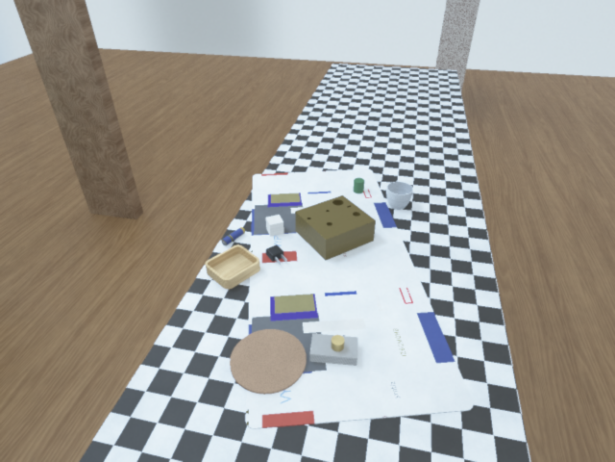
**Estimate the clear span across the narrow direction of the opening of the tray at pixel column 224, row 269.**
About 5.8 cm.

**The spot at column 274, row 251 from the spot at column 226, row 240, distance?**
About 10.0 cm.

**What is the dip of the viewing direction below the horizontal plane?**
About 36°.

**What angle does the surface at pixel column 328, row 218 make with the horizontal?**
About 1°.

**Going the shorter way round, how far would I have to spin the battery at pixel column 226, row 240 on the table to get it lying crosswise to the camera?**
About 53°.

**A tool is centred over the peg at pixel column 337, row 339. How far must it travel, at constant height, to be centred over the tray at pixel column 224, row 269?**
About 24.5 cm.

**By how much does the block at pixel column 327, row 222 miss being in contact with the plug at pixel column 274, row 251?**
About 5.8 cm.

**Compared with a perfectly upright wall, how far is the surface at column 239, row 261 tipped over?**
About 89°.

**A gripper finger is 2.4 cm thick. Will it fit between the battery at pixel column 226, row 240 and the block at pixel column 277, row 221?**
Yes.

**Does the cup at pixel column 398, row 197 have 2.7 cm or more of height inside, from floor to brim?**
Yes.

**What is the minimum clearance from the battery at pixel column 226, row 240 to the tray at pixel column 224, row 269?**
About 3.1 cm.

